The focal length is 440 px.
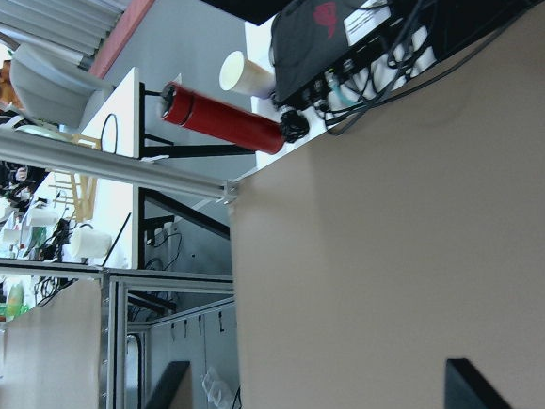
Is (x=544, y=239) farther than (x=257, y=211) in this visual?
No

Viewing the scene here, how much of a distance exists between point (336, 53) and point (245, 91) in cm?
24.2

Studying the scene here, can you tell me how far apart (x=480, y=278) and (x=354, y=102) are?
0.34 meters

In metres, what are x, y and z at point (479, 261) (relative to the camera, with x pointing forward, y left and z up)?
(0.426, -0.204, -0.057)

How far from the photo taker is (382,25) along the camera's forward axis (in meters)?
0.62

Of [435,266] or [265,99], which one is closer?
[435,266]

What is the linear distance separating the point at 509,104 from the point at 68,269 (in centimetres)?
113.3

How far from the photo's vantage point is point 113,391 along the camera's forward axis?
116.4 cm

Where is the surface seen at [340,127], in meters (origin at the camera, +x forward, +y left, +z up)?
(0.609, -0.094, 0.107)

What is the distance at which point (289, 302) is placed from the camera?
0.64m

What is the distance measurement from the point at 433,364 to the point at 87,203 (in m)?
1.55

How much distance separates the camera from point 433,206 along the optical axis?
48.0 centimetres

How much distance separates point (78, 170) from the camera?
0.62 metres

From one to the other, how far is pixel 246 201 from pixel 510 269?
1.497ft

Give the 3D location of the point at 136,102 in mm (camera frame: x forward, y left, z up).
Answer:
(1553, 475, 360)

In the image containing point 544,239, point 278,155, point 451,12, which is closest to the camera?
point 544,239

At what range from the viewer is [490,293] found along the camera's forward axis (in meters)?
0.41

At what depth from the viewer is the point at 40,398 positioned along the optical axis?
4.994 feet

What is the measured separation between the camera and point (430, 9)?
1.881 feet

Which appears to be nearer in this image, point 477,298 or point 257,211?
point 477,298

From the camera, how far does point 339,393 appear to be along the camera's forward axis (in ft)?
1.75

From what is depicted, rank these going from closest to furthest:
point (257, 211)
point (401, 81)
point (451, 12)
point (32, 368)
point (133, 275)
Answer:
point (451, 12), point (401, 81), point (257, 211), point (133, 275), point (32, 368)

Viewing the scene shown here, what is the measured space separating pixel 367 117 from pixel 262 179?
0.23 metres
